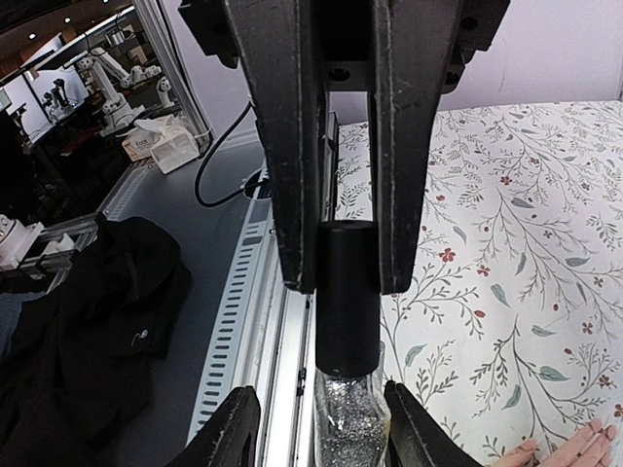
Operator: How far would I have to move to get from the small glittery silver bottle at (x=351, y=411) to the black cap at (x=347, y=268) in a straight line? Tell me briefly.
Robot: Roughly 3.4 centimetres in a straight line.
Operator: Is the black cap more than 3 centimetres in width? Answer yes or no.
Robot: no
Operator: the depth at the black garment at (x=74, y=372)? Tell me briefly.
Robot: Approximately 31.7 centimetres.
